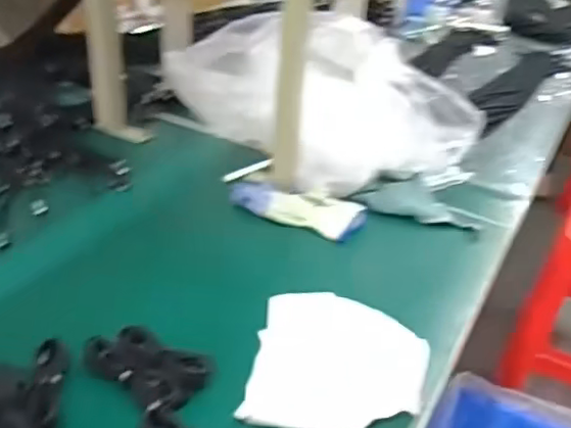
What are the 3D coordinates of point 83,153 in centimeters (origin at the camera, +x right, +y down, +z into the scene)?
(-30.5, -9.2, 98.2)

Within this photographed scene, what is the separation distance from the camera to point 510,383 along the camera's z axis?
5.297 ft

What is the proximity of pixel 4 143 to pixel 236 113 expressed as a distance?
0.349 m

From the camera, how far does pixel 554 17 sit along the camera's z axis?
6.338ft

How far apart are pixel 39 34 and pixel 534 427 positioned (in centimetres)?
128.3

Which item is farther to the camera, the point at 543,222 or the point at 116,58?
the point at 543,222

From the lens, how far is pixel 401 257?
91.4 cm

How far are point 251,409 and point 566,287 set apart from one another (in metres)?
1.155

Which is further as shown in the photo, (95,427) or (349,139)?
(349,139)

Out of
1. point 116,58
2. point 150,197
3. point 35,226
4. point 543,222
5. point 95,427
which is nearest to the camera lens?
point 95,427

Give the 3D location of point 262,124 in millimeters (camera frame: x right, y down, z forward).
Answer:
(-34, -137, 957)

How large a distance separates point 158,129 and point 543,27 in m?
1.411

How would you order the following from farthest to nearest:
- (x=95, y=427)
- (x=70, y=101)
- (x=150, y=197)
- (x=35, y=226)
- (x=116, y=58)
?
(x=70, y=101) > (x=116, y=58) > (x=150, y=197) > (x=35, y=226) > (x=95, y=427)

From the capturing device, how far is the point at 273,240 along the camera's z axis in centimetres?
92.3

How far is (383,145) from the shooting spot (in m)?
0.911

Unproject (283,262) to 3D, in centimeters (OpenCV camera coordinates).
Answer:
(-0.2, 7.0, 92.1)

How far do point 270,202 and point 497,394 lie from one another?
758 mm

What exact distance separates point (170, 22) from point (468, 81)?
69.3cm

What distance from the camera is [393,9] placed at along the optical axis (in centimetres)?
183.3

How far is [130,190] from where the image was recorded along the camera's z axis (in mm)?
926

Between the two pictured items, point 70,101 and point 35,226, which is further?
point 70,101

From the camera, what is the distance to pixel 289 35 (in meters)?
0.834

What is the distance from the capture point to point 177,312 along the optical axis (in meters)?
0.841
